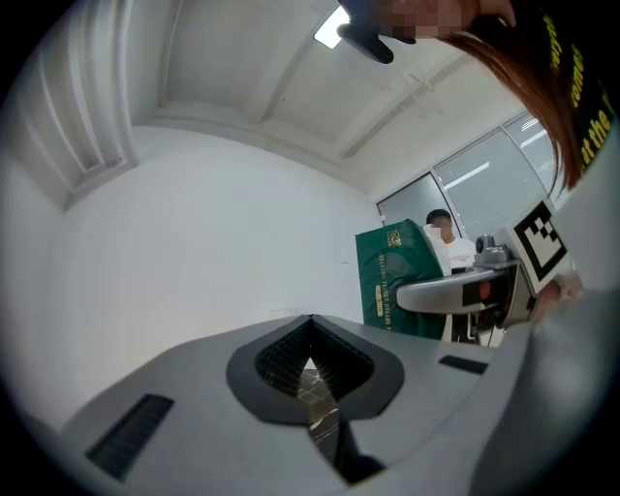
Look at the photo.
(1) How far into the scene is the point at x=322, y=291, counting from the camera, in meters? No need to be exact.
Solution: 1.09
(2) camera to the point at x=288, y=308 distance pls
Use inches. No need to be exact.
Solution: 36
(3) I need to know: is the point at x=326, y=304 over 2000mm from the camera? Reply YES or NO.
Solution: NO
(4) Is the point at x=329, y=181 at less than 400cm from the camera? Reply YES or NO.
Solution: YES
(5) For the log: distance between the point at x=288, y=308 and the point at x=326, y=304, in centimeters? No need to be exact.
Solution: 32
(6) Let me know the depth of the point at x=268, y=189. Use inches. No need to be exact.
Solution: 44
